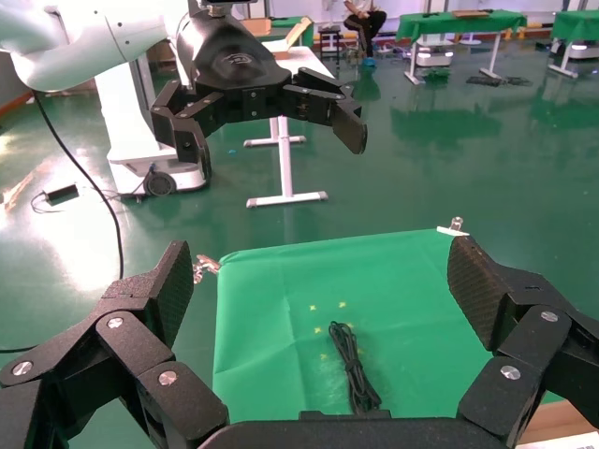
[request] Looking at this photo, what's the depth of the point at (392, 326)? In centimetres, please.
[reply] 75.9 centimetres
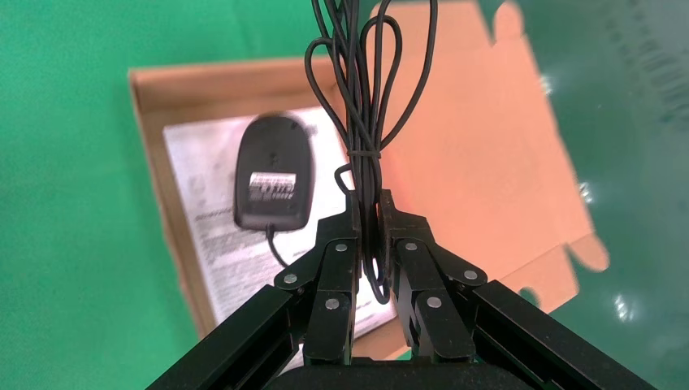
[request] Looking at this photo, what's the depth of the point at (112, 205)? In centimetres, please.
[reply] 25.5 centimetres
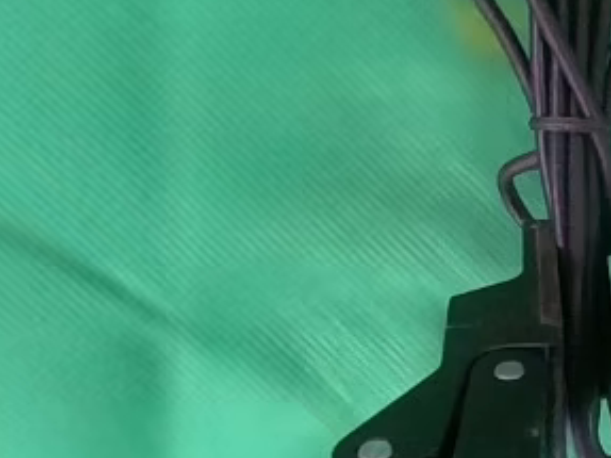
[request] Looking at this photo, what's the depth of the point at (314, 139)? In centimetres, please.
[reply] 18.9 centimetres
